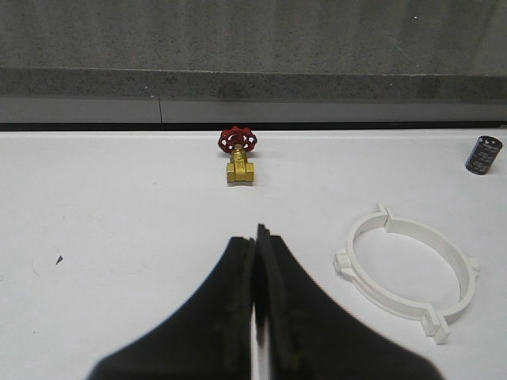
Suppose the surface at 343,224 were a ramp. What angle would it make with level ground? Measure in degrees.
About 0 deg.
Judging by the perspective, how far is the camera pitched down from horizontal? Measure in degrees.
About 42 deg.
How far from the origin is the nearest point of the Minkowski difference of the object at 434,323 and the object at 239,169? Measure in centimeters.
About 13.4 cm.
